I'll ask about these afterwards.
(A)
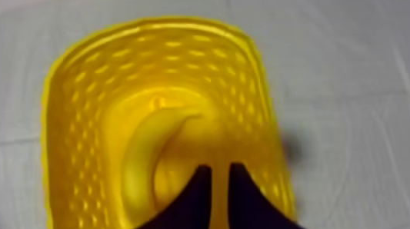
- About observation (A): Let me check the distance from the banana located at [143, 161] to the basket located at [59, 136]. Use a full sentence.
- Going straight from the banana located at [143, 161] to the basket located at [59, 136] covers 9.6cm.
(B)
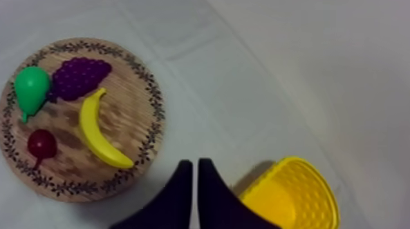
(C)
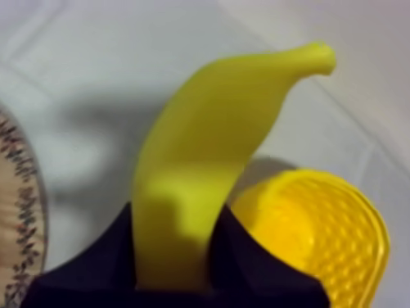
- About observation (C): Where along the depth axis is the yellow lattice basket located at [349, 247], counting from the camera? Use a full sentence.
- The yellow lattice basket located at [349, 247] is at a depth of 32.4cm.
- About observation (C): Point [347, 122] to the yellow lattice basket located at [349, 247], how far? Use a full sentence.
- Taking depth into account, point [347, 122] and the yellow lattice basket located at [349, 247] are 17.6cm apart.
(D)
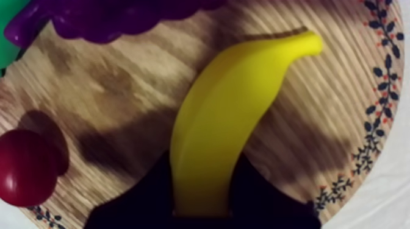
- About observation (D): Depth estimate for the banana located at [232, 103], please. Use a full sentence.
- Judging by eye, the banana located at [232, 103] is 9.0cm from the camera.
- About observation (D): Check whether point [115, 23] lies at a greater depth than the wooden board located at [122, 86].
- No.
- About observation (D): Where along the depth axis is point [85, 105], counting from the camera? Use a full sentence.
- Point [85, 105] appears at a camera distance of 11.9cm.
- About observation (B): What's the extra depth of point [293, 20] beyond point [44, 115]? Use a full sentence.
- Depth-wise, point [293, 20] exceeds point [44, 115] by 10.9cm.
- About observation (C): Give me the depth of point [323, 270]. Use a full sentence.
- Seen from the camera, point [323, 270] lies at a depth of 34.1cm.
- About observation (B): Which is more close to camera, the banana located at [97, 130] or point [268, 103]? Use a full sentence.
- Between the banana located at [97, 130] and point [268, 103], the one closer to the camera is the banana located at [97, 130].
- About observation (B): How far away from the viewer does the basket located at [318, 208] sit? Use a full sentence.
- The basket located at [318, 208] sits 45.5cm from the camera.
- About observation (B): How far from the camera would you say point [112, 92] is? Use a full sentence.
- From where the picture was taken, point [112, 92] is about 46.1cm away.
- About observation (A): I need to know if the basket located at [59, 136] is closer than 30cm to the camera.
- Yes.
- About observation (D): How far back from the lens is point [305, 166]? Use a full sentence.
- Point [305, 166] has a depth from the camera of 12.9cm.
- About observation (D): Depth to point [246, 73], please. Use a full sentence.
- From where the picture was taken, point [246, 73] is about 8.8cm away.
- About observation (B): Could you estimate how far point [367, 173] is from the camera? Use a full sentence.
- Relative to the camera, point [367, 173] sits at a depth of 53.4cm.
